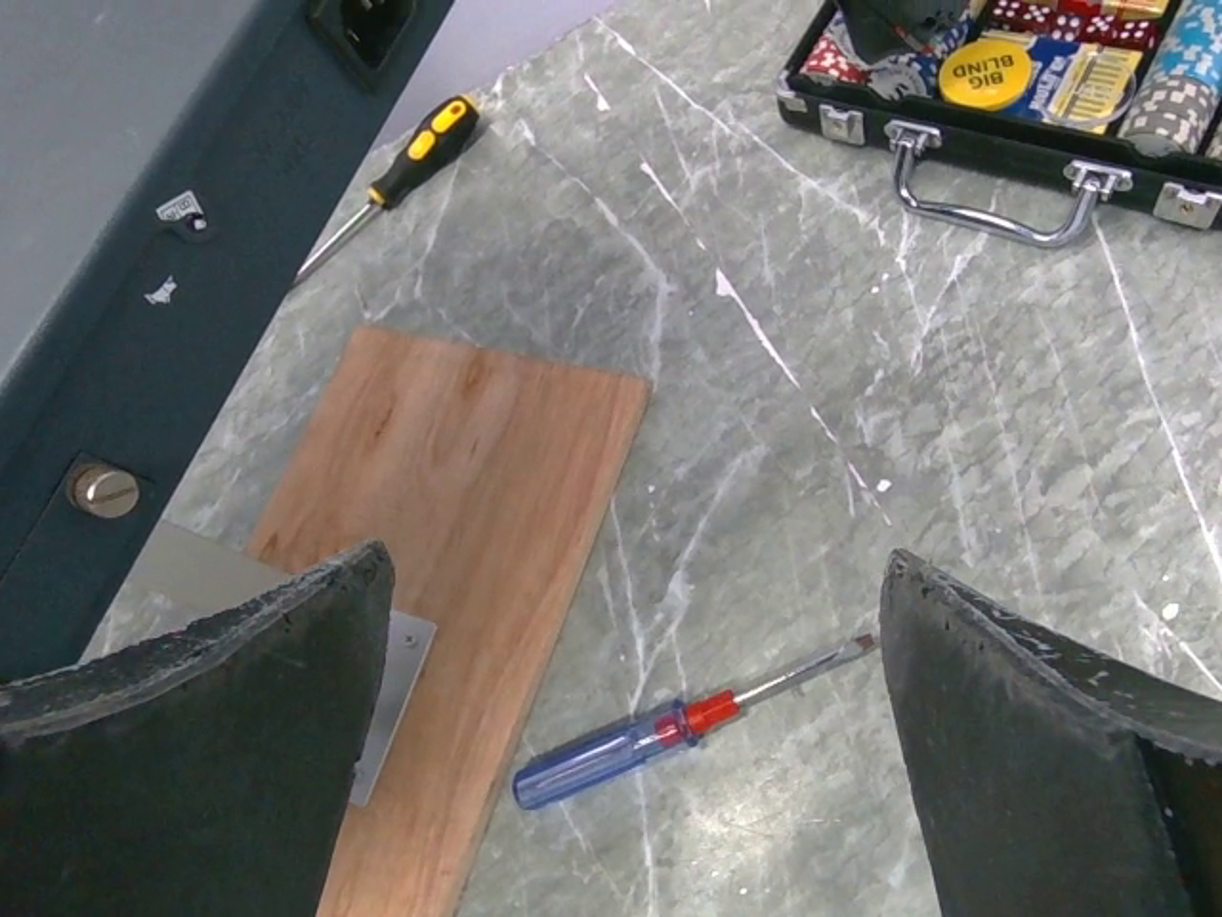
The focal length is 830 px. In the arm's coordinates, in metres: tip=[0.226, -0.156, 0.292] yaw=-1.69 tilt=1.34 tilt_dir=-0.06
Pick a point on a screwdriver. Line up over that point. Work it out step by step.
Screwdriver: at (613, 749)
Where the gripper would land: (800, 744)
Error right in the image ≈ -0.089 m
Error up in the image ≈ -0.003 m
Image right, in the arm's axes = (cos(yaw), sin(yaw)) = (cos(-1.69), sin(-1.69)) = (-0.119, -0.993)
Image up, in the arm's axes = (-sin(yaw), cos(yaw)) = (0.993, -0.119)
Move = error right × image right + error up × image up = -0.089 × (-0.119, -0.993) + (-0.003) × (0.993, -0.119) = (0.008, 0.089) m
Goal = tip + move = (0.226, -0.156) + (0.008, 0.089) = (0.234, -0.067) m
Length of the move = √(0.008² + 0.089²) = 0.089 m
Already lined up (within 0.02 m)? 0.089 ≥ 0.02, so no
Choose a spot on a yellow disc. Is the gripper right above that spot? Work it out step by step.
Yellow disc: at (984, 77)
Where the gripper would land: (800, 744)
Error right in the image ≈ 0.132 m
Error up in the image ≈ 0.354 m
Image right, in the arm's axes = (cos(yaw), sin(yaw)) = (cos(-1.69), sin(-1.69)) = (-0.119, -0.993)
Image up, in the arm's axes = (-sin(yaw), cos(yaw)) = (0.993, -0.119)
Move = error right × image right + error up × image up = 0.132 × (-0.119, -0.993) + 0.354 × (0.993, -0.119) = (0.336, -0.173) m
Goal = tip + move = (0.226, -0.156) + (0.336, -0.173) = (0.562, -0.329) m
Length of the move = √(0.336² + (-0.173)²) = 0.378 m
Lined up (within 0.02 m)? 0.378 ≥ 0.02, so no
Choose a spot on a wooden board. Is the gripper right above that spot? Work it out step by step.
Wooden board: at (461, 453)
Where the gripper would land: (800, 744)
Error right in the image ≈ -0.194 m
Error up in the image ≈ 0.170 m
Image right, in the arm's axes = (cos(yaw), sin(yaw)) = (cos(-1.69), sin(-1.69)) = (-0.119, -0.993)
Image up, in the arm's axes = (-sin(yaw), cos(yaw)) = (0.993, -0.119)
Move = error right × image right + error up × image up = -0.194 × (-0.119, -0.993) + 0.170 × (0.993, -0.119) = (0.192, 0.172) m
Goal = tip + move = (0.226, -0.156) + (0.192, 0.172) = (0.418, 0.016) m
Length of the move = √(0.192² + 0.172²) = 0.258 m
Lined up (within 0.02 m)? 0.258 ≥ 0.02, so no
